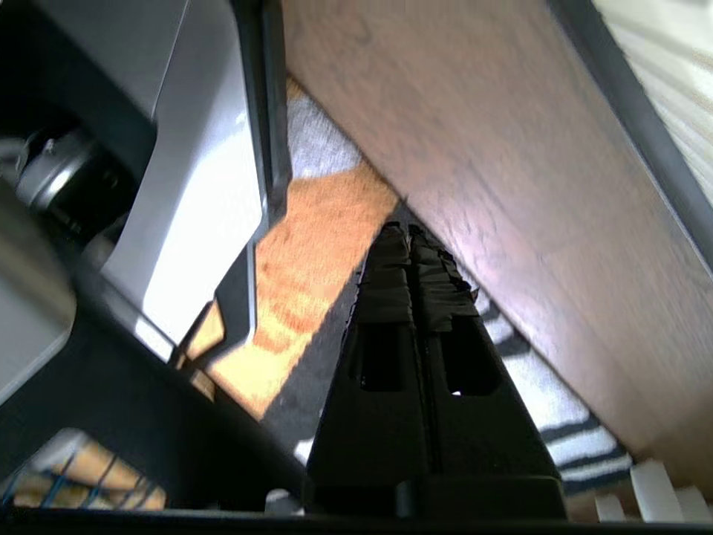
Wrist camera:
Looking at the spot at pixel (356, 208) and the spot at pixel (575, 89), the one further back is the spot at pixel (356, 208).
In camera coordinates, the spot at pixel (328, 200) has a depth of 60 cm.
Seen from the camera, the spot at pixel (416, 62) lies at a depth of 49 cm.
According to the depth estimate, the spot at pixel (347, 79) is 51 cm from the camera.
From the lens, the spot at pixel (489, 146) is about 52 cm away.
